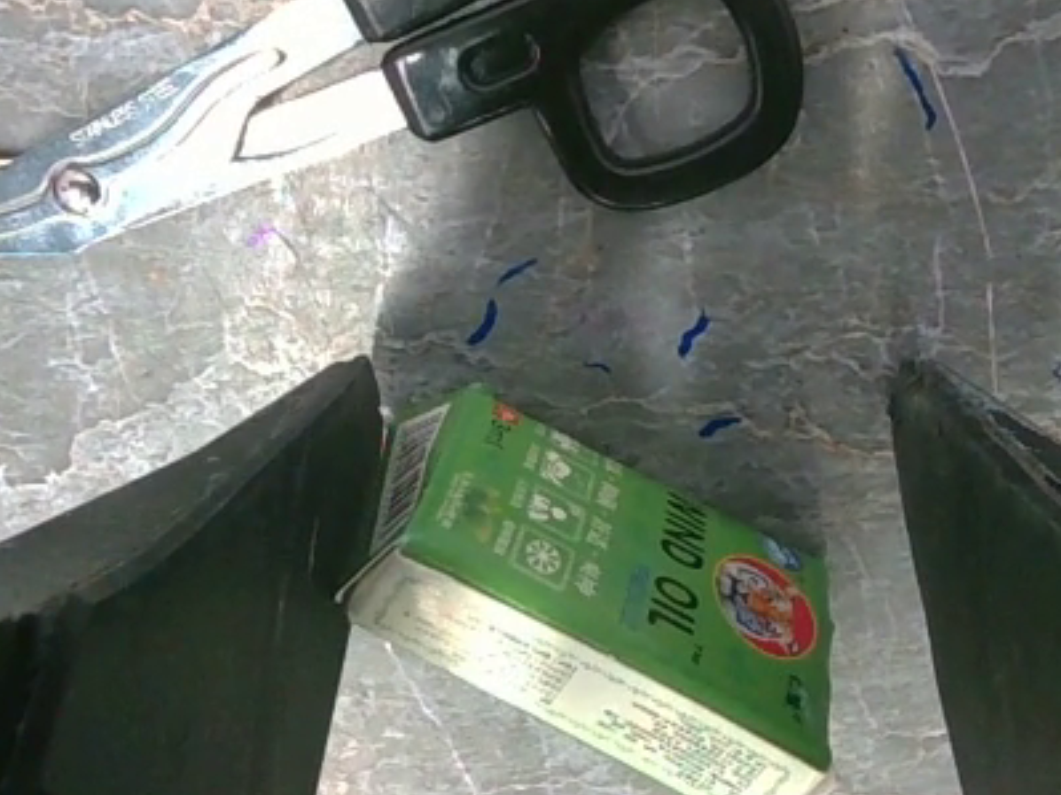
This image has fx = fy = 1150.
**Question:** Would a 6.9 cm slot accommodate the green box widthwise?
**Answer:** yes

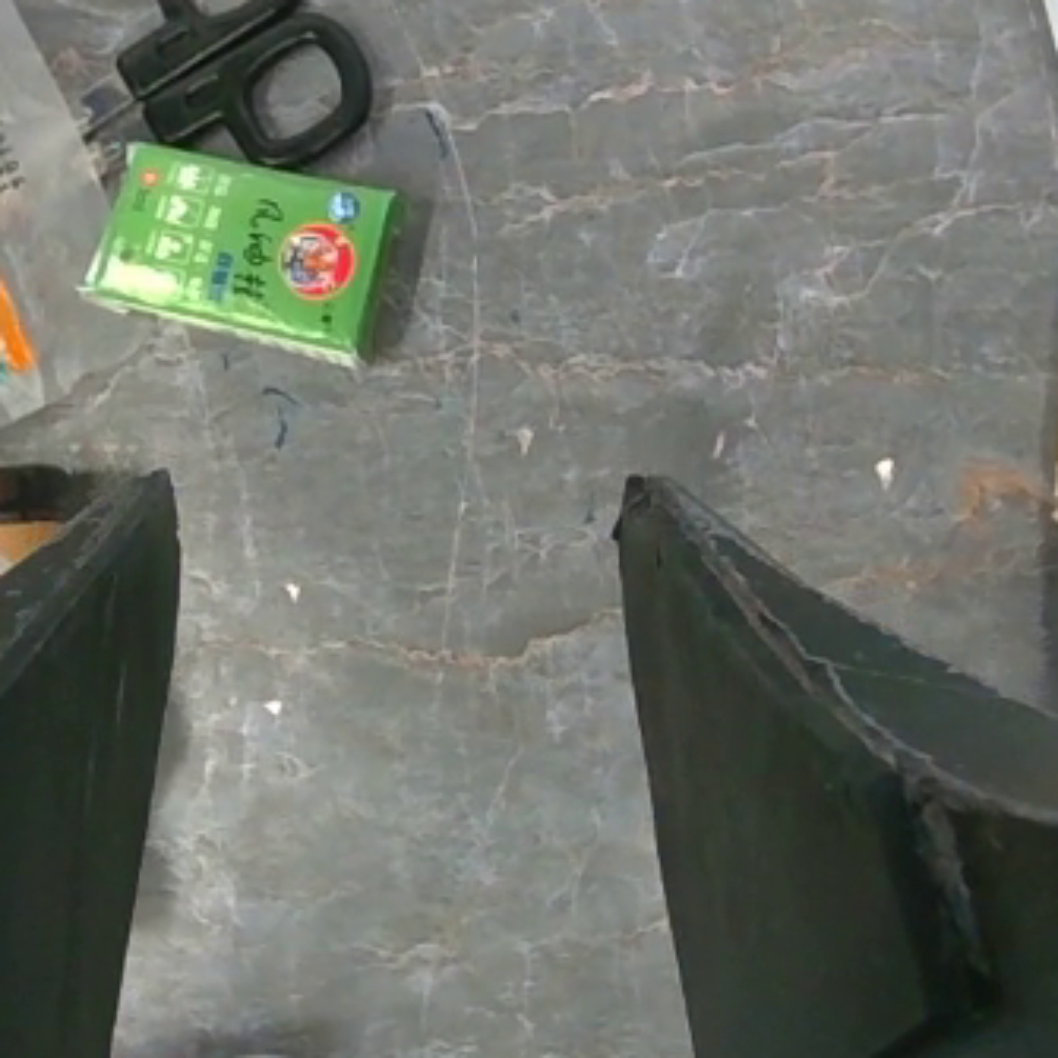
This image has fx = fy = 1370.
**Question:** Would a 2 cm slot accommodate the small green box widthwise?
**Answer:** no

